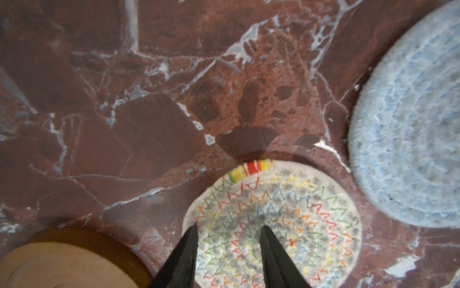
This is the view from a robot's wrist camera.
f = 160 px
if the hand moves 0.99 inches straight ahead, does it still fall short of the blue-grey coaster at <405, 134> No
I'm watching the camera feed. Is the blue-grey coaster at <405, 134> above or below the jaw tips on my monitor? Above
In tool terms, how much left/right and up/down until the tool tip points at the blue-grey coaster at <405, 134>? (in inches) right by 3.5 / up by 2.2
